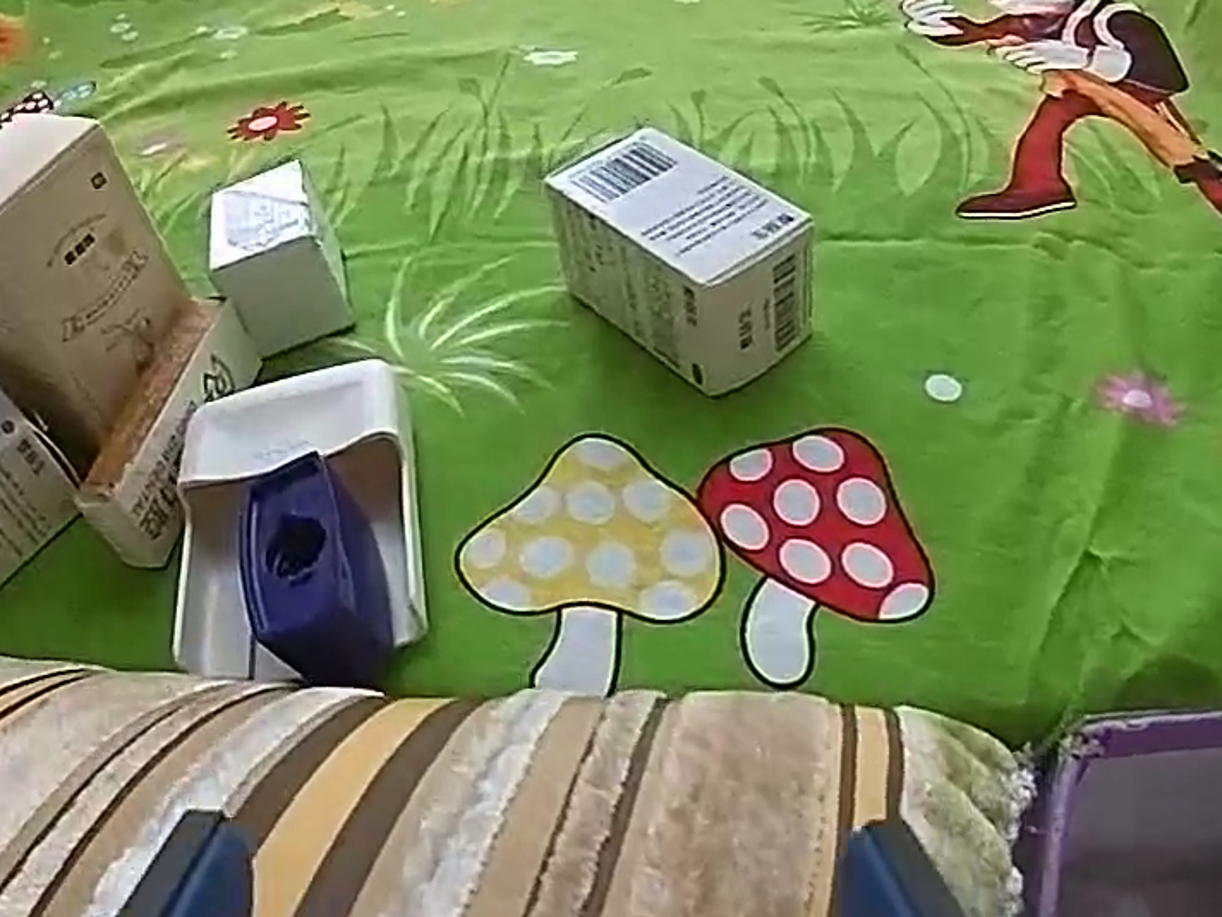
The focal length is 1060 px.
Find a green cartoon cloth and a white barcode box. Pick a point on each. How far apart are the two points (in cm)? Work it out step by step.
Green cartoon cloth: at (1049, 375), depth ≈ 26.0 cm
White barcode box: at (683, 280), depth ≈ 25.3 cm
Offset across the image ≈ 10.3 cm
Depth offset = 26.0 − 25.3 = 0.7 cm
Distance = √(offset across the image² + depth offset²) = √(10.3² + 0.7²) = 10.3 cm
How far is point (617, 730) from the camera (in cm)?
18.2
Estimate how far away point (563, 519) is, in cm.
26.6
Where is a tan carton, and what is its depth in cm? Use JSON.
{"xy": [54, 289], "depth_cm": 26.4}
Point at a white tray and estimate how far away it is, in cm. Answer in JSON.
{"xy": [299, 411], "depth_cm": 27.2}
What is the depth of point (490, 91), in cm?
39.8
